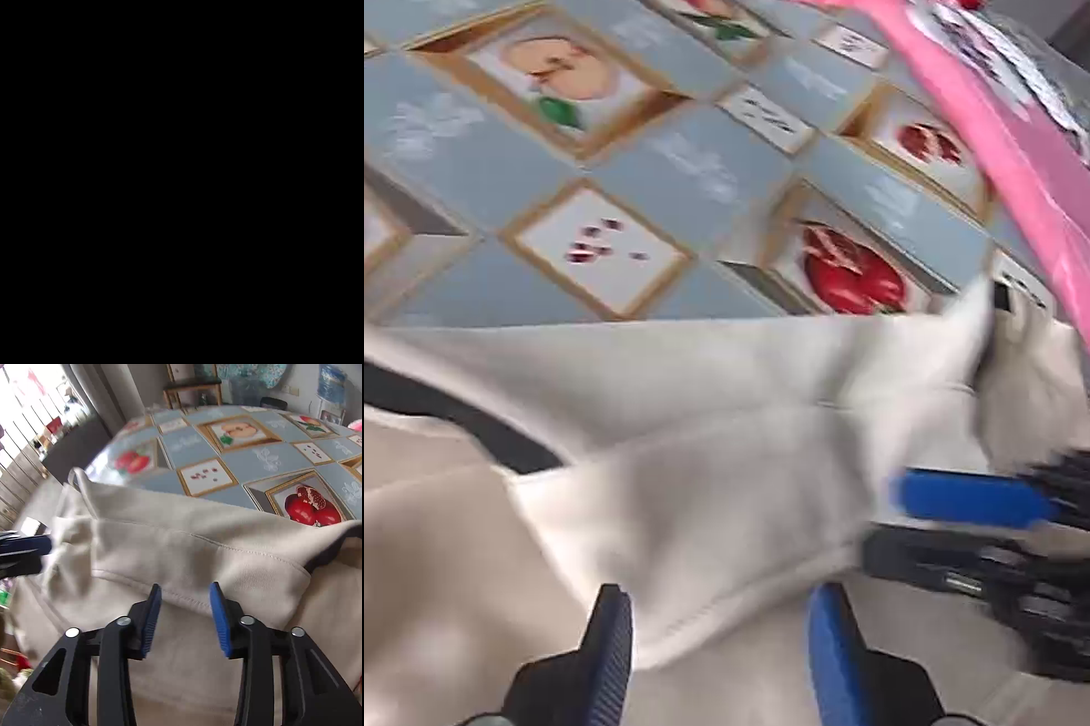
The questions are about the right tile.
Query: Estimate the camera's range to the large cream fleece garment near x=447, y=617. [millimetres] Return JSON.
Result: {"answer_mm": 156}
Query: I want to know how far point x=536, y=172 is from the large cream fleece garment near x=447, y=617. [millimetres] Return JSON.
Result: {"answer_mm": 210}
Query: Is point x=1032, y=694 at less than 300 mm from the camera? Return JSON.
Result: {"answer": true}
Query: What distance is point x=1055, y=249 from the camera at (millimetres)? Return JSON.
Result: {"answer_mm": 520}
